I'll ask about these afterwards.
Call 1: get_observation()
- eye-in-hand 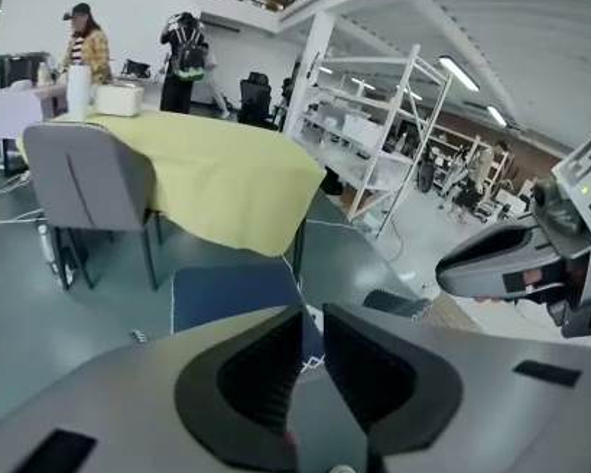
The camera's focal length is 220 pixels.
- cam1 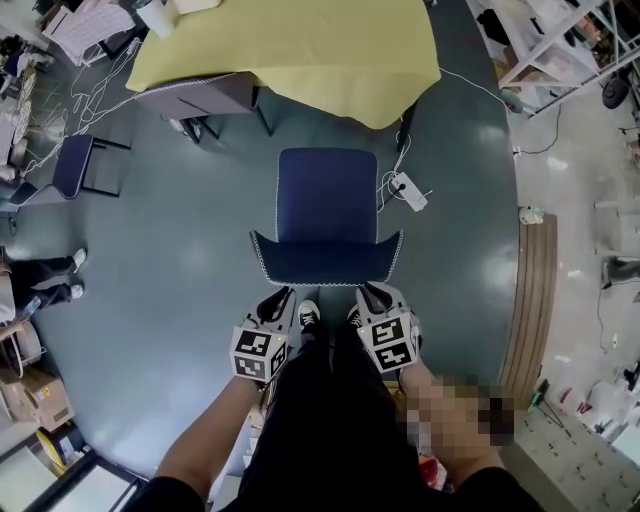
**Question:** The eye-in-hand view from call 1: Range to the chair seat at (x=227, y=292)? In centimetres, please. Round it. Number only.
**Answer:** 66

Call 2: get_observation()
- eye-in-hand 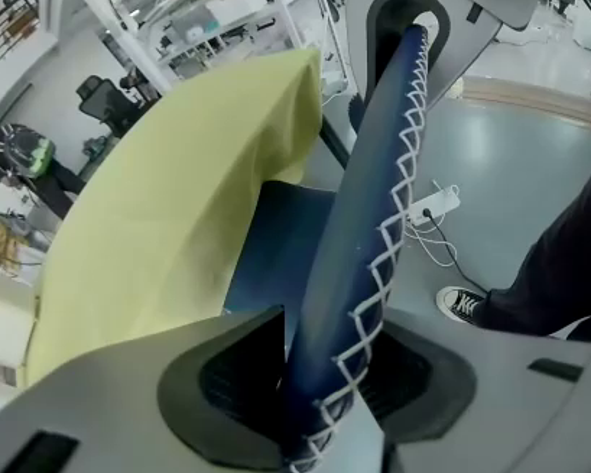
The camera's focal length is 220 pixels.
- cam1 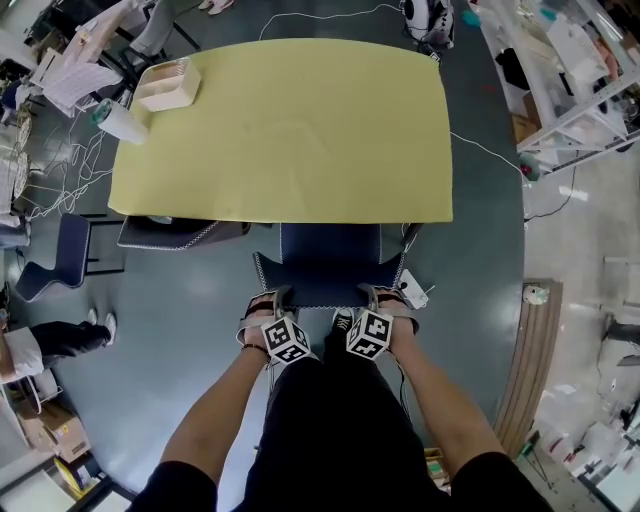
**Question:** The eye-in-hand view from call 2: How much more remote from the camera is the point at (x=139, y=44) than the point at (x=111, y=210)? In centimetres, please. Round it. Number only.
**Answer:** 125

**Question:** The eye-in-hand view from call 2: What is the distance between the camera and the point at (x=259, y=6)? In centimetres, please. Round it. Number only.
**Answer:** 96

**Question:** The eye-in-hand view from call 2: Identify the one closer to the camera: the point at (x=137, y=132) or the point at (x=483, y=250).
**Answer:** point at (x=137, y=132)

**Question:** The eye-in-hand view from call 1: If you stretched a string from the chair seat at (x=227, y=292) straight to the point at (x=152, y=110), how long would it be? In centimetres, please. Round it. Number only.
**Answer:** 107

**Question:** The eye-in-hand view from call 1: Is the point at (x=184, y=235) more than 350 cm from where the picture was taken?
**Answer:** no

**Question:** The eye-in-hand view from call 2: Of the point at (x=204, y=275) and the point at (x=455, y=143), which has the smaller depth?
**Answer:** point at (x=204, y=275)

